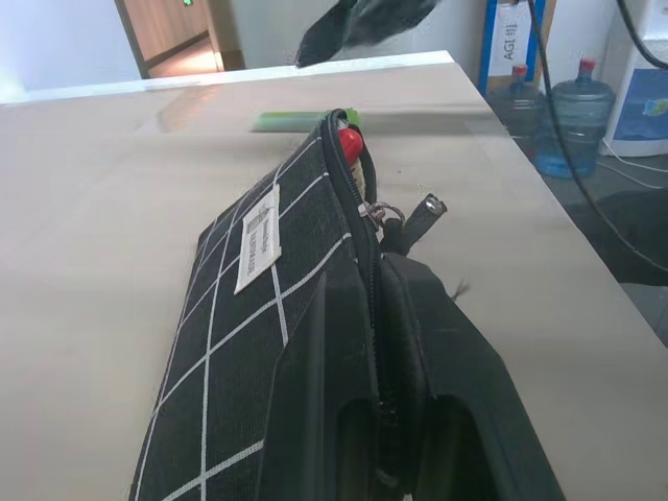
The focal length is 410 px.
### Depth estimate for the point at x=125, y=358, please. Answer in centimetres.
21.4 centimetres

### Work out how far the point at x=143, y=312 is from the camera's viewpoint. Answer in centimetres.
24.1 centimetres

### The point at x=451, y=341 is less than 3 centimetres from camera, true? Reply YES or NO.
NO

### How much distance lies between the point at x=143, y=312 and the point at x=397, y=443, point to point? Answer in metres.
0.214 metres

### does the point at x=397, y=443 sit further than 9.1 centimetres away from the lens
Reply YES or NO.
NO

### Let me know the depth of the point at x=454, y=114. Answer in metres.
0.434 metres

